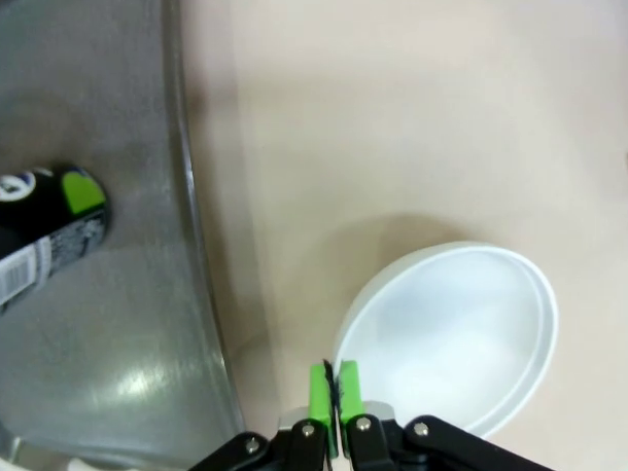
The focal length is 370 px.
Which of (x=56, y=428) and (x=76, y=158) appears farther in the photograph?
(x=56, y=428)

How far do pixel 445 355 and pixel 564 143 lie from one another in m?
0.15

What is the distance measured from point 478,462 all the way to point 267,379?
5.92 inches

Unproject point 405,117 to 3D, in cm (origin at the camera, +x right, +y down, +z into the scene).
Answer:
(4.5, -5.9, 17.6)

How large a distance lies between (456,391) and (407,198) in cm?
10.8

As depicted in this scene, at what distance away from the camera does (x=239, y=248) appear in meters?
0.19

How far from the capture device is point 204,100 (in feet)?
0.54

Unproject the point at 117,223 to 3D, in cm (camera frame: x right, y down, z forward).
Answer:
(-10.1, -0.6, 17.5)

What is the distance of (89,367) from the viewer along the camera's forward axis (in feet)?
0.64

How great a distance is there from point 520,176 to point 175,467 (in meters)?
0.30

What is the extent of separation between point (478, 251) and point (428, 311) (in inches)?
1.68

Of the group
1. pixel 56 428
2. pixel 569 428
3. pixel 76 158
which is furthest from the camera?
pixel 569 428

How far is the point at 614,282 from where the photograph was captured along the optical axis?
224 mm

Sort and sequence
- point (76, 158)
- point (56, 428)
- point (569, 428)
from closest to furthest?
point (76, 158) < point (56, 428) < point (569, 428)

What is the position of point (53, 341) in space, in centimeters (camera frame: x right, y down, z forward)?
(-16.3, 6.6, 18.7)

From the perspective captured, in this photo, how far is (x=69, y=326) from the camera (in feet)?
0.61

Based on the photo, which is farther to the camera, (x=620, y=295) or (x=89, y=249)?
(x=620, y=295)

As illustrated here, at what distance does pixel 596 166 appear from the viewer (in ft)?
0.64

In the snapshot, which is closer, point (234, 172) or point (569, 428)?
point (234, 172)

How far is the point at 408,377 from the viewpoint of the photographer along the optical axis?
0.597ft

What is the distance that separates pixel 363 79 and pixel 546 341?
0.16 metres

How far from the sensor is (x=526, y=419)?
0.821 feet

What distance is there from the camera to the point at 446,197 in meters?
0.19
